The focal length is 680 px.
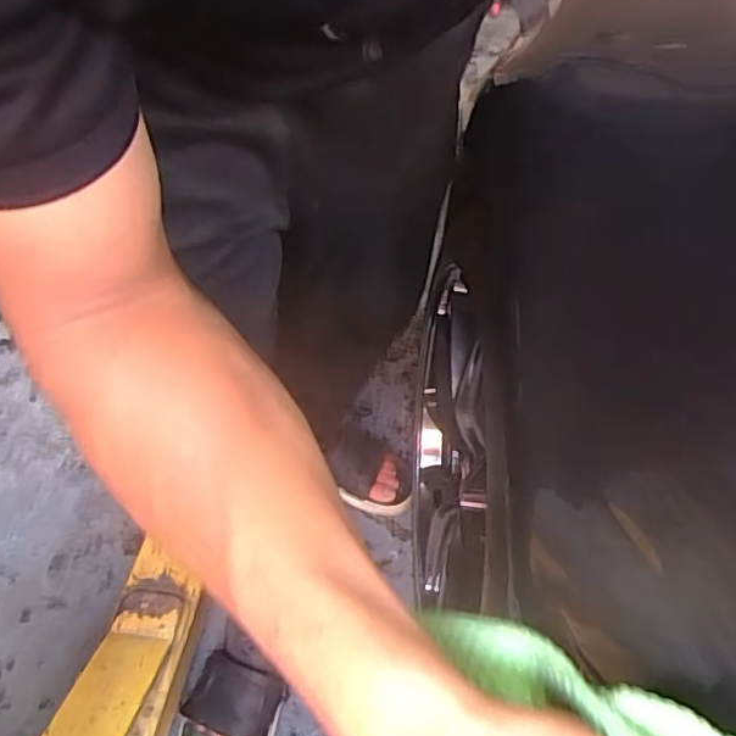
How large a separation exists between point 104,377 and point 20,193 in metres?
0.08

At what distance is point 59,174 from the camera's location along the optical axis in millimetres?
227

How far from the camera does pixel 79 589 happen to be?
0.97 meters

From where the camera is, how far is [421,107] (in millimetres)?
601

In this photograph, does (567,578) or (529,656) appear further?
(567,578)

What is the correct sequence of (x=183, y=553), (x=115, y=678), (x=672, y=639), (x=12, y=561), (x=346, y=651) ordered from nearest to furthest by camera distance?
(x=346, y=651) < (x=183, y=553) < (x=672, y=639) < (x=115, y=678) < (x=12, y=561)

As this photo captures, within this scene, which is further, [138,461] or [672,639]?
[672,639]

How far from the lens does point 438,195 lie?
2.293 ft

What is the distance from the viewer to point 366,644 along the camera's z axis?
0.20 meters

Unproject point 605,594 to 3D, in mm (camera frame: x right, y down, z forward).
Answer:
(138, 131, 382)

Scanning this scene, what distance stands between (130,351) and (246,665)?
673mm

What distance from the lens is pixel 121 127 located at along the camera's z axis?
0.787 feet

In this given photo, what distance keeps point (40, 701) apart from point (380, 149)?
0.79 metres

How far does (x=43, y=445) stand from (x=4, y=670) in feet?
1.19

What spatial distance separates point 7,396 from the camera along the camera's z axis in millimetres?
1199

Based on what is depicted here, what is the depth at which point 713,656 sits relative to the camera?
329 mm

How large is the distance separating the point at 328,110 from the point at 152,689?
63.8 cm

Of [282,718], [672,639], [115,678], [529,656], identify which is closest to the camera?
[529,656]

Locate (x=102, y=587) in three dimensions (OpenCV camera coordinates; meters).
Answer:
(-0.378, 0.316, 0.970)

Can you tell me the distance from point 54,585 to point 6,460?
0.823 ft

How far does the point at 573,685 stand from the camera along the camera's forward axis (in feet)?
0.68

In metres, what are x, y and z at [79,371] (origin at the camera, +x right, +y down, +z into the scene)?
(-0.115, 0.002, 0.277)

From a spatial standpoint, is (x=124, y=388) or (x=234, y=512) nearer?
(x=234, y=512)
